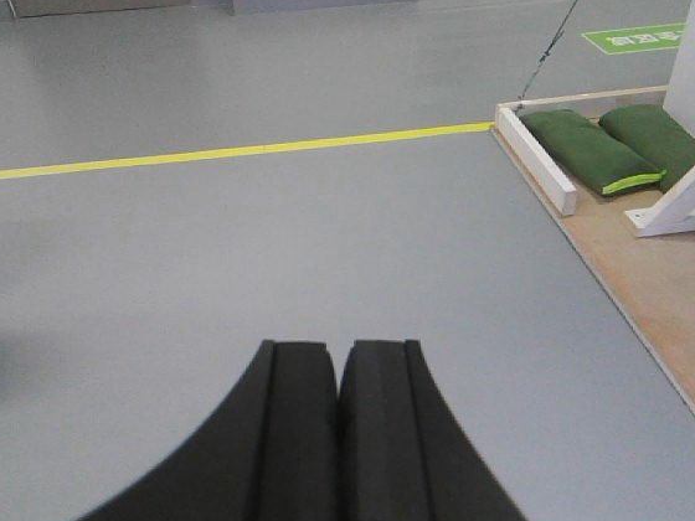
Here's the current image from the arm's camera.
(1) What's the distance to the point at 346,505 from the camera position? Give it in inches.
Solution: around 3.7 in
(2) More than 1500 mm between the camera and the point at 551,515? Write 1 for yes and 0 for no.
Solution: 0
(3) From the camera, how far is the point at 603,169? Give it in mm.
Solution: around 1639 mm
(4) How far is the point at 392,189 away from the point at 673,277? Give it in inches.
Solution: around 29.7 in
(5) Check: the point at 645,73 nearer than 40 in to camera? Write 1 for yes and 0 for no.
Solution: 0
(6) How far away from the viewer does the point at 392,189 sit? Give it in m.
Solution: around 1.787 m
